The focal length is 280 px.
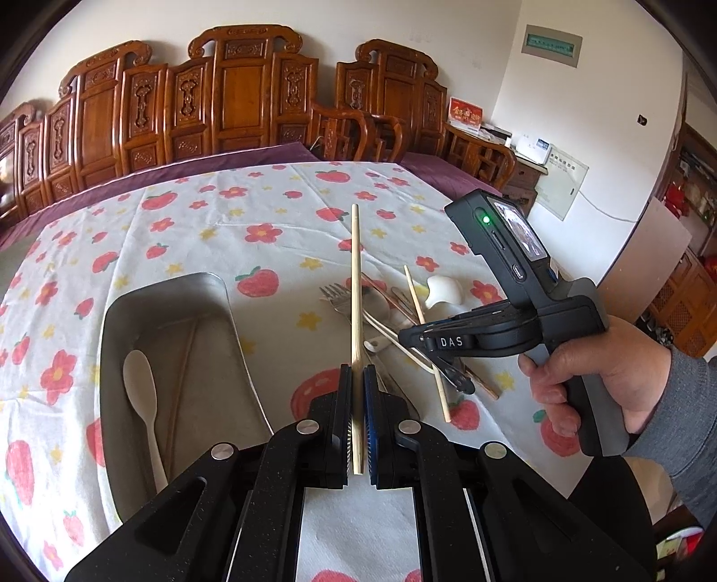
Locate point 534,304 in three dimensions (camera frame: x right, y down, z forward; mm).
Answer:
(98, 0, 131)

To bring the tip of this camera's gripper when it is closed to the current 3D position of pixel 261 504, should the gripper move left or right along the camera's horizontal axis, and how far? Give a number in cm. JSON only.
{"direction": "left", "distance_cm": 2.2}

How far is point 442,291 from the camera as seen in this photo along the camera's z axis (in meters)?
0.311

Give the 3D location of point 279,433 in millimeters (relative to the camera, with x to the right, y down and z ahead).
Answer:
(-24, 40, 76)

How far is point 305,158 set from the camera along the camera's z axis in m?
0.950

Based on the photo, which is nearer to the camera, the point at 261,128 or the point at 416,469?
the point at 416,469

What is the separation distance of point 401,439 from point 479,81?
2.129 m

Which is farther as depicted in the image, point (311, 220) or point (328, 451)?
point (311, 220)

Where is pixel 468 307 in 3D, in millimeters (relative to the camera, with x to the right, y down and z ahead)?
(141, 3, 334)

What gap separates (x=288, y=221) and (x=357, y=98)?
44.90 inches

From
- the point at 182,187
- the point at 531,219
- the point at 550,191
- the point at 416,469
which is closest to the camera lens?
the point at 416,469

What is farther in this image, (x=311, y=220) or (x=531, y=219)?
(x=531, y=219)

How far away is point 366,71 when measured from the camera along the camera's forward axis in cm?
101.9

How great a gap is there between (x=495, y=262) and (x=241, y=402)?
0.700 ft

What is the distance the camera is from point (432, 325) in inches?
9.09

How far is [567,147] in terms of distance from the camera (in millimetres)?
1126

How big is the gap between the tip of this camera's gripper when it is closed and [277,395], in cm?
11.5

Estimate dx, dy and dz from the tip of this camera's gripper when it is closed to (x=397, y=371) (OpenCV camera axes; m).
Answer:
(0.037, 0.028, 0.121)

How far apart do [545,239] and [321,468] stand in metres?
1.965

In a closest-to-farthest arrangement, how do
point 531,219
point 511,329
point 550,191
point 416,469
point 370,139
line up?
1. point 416,469
2. point 511,329
3. point 370,139
4. point 550,191
5. point 531,219

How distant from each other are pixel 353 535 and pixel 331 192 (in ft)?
1.734

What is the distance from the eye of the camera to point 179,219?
372 millimetres

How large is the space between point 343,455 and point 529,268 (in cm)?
13.3

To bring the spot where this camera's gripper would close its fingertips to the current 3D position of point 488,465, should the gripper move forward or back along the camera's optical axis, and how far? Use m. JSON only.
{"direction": "back", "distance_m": 0.071}

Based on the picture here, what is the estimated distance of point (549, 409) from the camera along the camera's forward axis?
15.0cm

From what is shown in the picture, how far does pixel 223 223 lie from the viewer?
0.378 m

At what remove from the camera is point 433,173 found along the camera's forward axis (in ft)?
3.380
